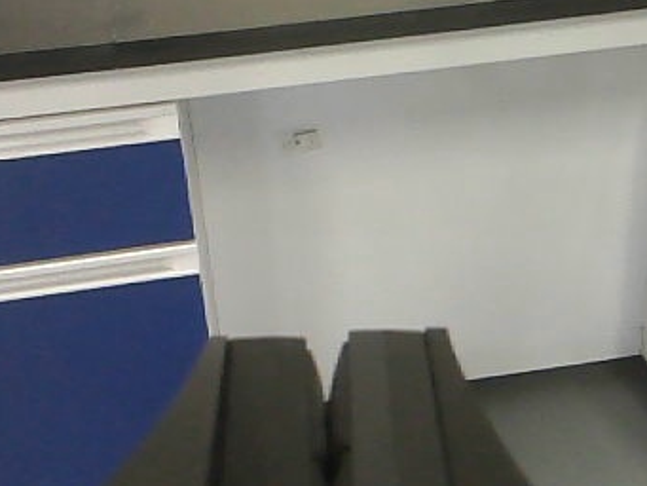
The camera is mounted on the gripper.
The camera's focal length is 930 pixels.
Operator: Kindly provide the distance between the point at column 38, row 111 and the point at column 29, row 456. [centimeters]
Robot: Roughly 39.4 cm.
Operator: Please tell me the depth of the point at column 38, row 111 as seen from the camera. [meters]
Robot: It's roughly 0.815 m from the lens.
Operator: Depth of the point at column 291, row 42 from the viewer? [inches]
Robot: I'd say 31.6 in.
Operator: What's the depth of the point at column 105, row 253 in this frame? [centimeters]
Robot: Roughly 90.6 cm from the viewpoint.
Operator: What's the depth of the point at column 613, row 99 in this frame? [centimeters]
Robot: 131.1 cm.
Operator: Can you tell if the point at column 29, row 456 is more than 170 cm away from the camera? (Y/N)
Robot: N
